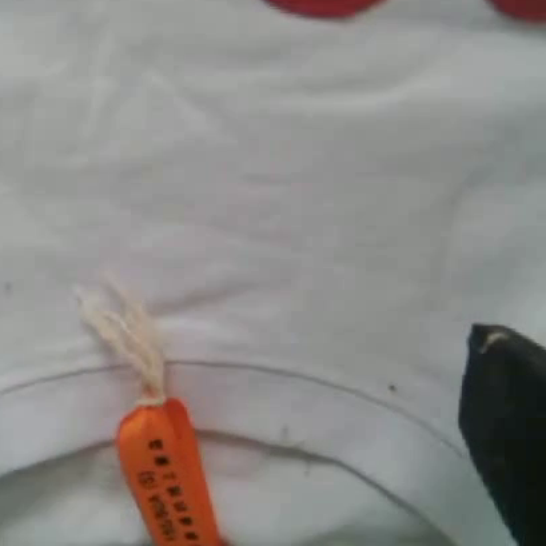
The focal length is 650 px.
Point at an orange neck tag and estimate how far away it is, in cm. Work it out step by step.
Location: (156, 438)
Edges: (119, 426), (186, 408)
Size in pixels = √((186 − 119)² + (426 − 408)²) = 69 px
Real size ≈ 1.6 cm
Depth = focal length × real size / size in pixels = 650 × 1.6 / 69 = 15.1 cm
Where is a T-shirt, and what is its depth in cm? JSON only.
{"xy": [38, 99], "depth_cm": 14.2}
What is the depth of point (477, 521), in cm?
16.2
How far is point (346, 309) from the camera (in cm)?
15.3
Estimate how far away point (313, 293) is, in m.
0.15
